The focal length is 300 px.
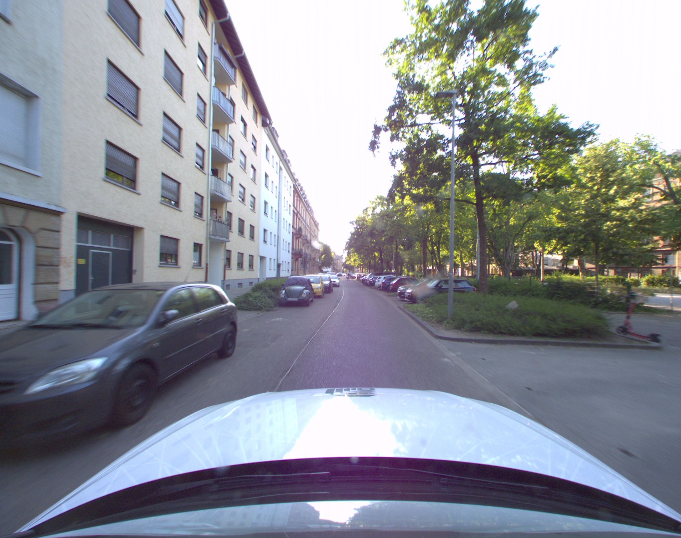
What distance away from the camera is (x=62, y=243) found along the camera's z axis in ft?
28.5

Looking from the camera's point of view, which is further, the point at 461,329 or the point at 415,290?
the point at 415,290

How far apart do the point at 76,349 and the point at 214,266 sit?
61.5 feet

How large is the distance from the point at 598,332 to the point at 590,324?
53 cm

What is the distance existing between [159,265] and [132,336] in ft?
38.6

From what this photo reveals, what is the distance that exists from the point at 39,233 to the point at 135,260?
428 cm

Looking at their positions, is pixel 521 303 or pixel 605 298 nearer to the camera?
pixel 521 303

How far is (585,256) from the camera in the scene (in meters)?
16.3

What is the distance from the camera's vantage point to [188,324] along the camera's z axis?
436cm

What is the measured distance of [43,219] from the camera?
8.11 m

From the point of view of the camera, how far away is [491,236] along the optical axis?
95.7 feet

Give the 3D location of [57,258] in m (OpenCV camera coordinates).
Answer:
(-7.75, -0.29, 8.49)

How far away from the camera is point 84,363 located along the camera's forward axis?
9.39 feet

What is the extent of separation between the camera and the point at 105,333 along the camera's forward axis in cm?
339

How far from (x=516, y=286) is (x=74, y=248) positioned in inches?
921

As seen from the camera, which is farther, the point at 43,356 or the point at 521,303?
the point at 521,303

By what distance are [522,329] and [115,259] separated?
1367 cm

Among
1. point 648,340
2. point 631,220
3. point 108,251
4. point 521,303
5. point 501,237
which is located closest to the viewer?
point 648,340

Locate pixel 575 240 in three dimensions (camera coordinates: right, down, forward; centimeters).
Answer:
(1200, -143, 1527)

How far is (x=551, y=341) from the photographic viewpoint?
22.2ft

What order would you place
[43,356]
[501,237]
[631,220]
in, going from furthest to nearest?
[501,237] → [631,220] → [43,356]

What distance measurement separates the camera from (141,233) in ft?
40.6

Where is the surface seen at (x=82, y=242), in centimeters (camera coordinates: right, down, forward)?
(-837, -85, 1005)
